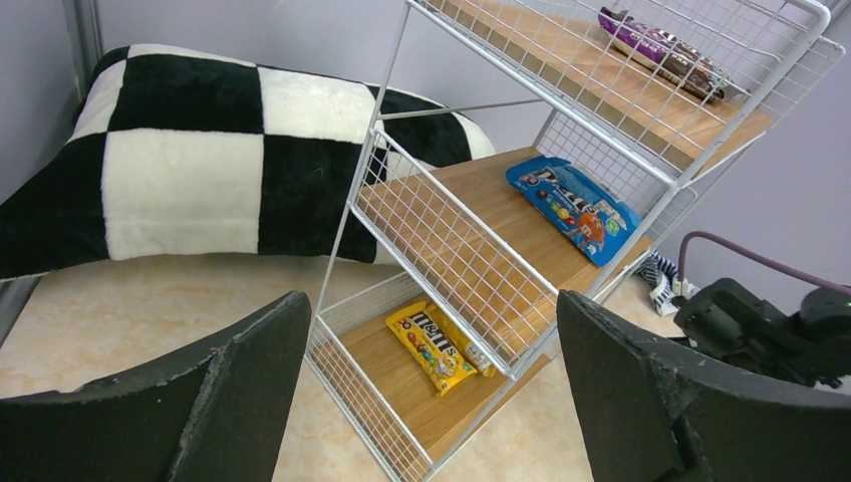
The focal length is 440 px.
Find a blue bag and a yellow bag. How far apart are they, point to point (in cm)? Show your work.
Blue bag: at (592, 218), depth ~ 43.3 cm
Yellow bag: at (411, 325), depth ~ 57.3 cm
Gap across the image ~ 23.0 cm
Depth gap = 57.3 - 43.3 = 14.0 cm
Straight-line distance = sqrt(gap across the image**2 + depth gap**2) = sqrt(23.0**2 + 14.0**2) = 26.9 cm
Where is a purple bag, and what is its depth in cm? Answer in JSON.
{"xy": [663, 50], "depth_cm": 33.6}
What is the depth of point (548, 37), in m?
0.28
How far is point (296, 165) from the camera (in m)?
0.51
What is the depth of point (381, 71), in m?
0.78
